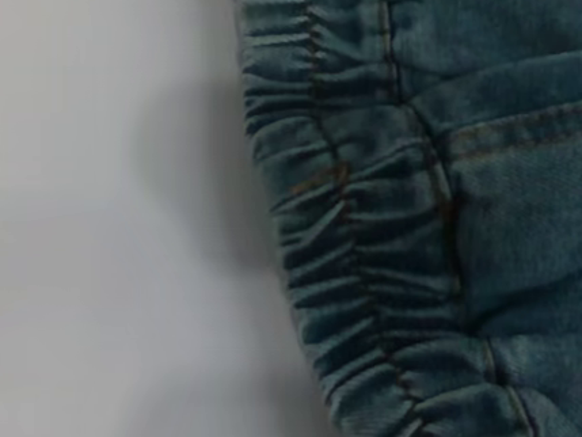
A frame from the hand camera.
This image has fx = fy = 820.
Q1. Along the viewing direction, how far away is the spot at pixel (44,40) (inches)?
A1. 9.4 in

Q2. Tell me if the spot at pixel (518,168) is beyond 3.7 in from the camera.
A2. Yes

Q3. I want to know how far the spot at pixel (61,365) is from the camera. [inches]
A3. 8.4 in

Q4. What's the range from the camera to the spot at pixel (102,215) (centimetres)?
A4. 22.5 cm

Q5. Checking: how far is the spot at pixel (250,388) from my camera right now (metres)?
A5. 0.215 m

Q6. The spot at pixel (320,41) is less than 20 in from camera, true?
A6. Yes

